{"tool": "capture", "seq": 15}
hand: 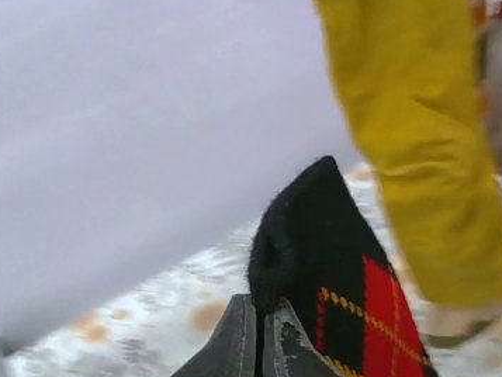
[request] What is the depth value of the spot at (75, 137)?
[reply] Roughly 71.5 cm.
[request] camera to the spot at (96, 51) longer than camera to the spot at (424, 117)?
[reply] Yep.
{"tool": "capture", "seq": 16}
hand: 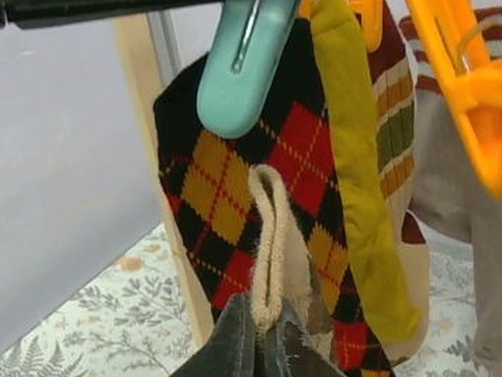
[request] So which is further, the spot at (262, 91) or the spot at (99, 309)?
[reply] The spot at (99, 309).
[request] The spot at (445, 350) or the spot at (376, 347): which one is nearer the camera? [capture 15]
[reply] The spot at (376, 347).
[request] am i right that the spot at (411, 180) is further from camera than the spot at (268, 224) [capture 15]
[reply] Yep.
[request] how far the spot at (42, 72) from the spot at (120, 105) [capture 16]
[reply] Roughly 12.1 cm.
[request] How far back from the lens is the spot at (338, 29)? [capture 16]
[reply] Roughly 27.8 cm.
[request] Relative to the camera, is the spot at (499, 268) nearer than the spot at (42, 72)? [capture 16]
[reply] Yep.
